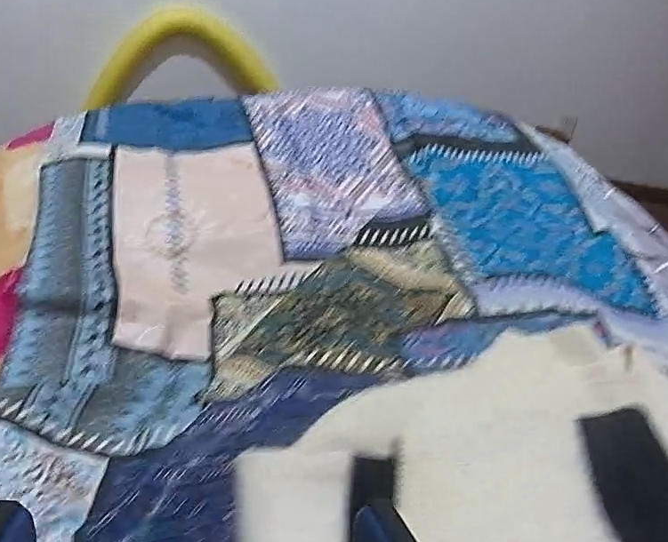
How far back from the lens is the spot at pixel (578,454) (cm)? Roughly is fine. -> About 29 cm
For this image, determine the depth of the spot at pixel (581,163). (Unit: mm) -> About 794 mm
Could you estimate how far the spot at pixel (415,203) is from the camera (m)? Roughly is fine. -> About 0.57 m
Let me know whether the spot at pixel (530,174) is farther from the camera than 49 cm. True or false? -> True
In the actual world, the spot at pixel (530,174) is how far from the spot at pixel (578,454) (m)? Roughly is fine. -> About 0.46 m
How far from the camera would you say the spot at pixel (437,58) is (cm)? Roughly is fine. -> About 152 cm
